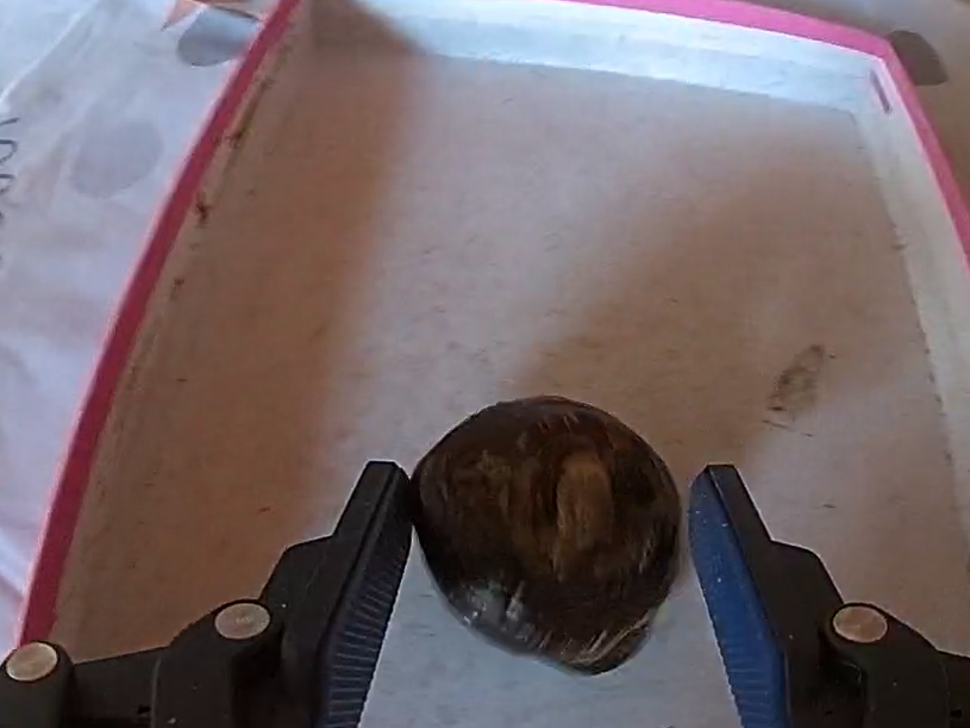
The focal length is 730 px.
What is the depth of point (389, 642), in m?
0.120
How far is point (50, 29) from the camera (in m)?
0.219
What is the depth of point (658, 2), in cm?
20.7
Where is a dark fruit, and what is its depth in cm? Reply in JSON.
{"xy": [551, 534], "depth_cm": 10.5}
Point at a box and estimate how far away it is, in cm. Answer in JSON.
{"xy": [921, 223], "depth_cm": 17.9}
